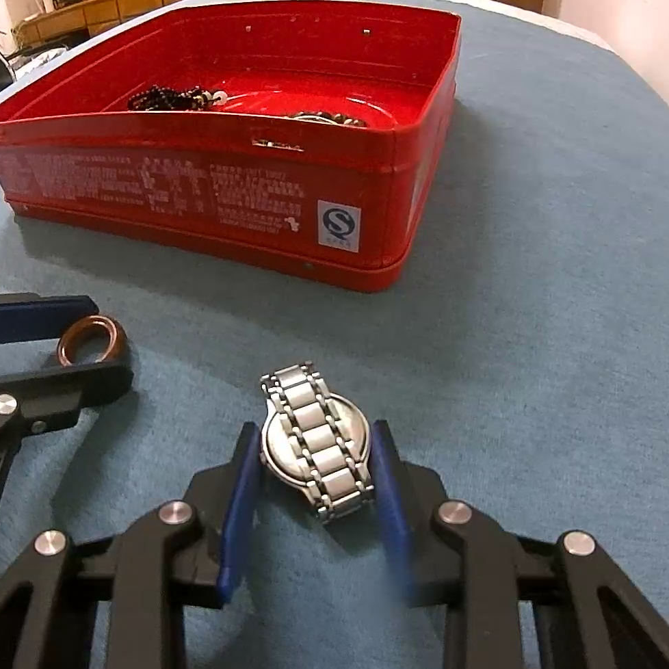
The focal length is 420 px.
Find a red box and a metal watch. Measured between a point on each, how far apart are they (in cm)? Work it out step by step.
Red box: pixel (239, 180), depth ~ 13.6 cm
Metal watch: pixel (315, 436), depth ~ 11.1 cm
Gap in the image plane ~ 8.4 cm
Depth gap = 13.6 - 11.1 = 2.5 cm
Distance = sqrt(gap in the image plane**2 + depth gap**2) = sqrt(8.4**2 + 2.5**2) = 8.8 cm
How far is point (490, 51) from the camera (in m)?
0.377
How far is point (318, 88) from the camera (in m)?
0.279
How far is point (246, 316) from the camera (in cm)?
15.3
